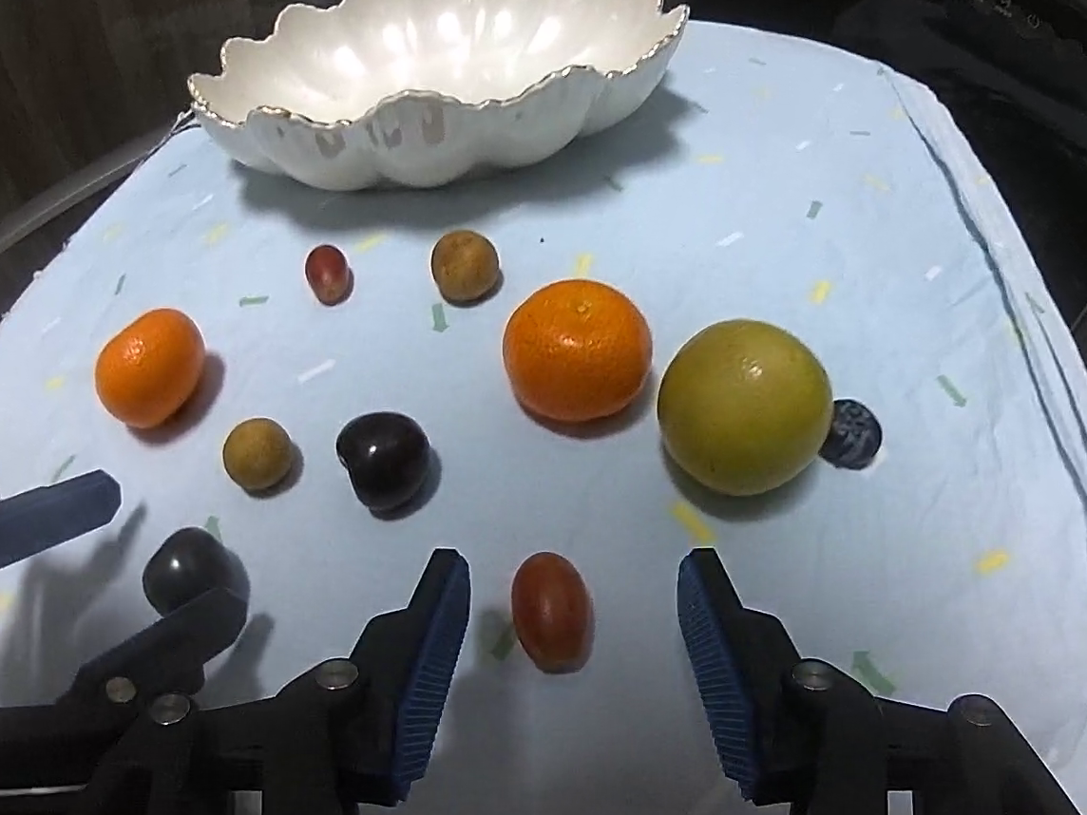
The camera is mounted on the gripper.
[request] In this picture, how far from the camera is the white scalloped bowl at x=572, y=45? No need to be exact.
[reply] 34 cm
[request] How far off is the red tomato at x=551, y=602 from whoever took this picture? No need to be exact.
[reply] 13 cm
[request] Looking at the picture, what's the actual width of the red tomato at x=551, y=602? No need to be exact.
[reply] 2 cm
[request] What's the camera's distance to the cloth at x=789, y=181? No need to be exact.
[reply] 27 cm
